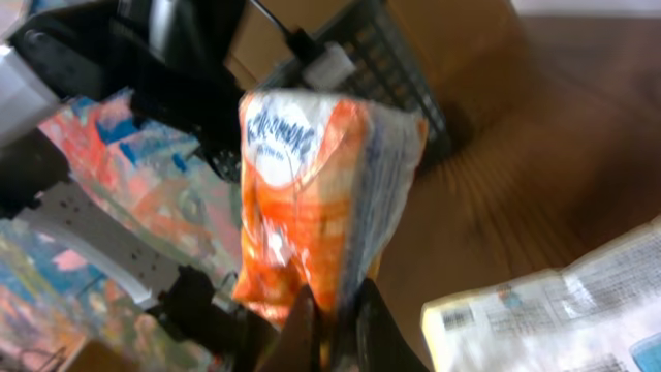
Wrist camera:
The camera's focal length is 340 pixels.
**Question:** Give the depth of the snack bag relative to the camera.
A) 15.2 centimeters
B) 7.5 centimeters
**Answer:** B

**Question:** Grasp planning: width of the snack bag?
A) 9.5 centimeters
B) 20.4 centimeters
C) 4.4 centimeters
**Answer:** C

